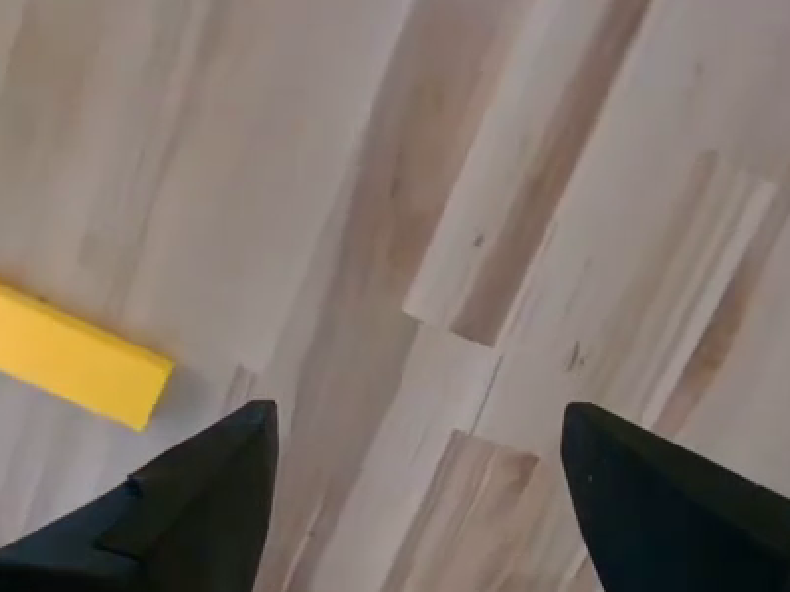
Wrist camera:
Q1. Left of the end effector or right of it, where's the yellow bar at (50, 347)?
A1. Left.

Q2. How much more forward travel do the fingers need to be level with the yellow bar at (50, 347)?
A2. 136 millimeters.

